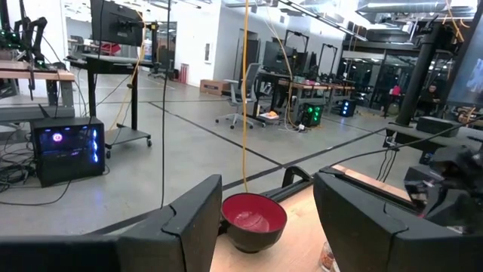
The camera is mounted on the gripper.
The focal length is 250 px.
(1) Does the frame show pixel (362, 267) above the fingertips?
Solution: No.
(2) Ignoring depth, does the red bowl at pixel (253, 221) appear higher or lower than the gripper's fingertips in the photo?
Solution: In the photo, the red bowl at pixel (253, 221) appears lower than the gripper's fingertips.
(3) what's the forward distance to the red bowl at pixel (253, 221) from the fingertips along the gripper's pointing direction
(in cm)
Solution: 25.7cm along the approach axis.
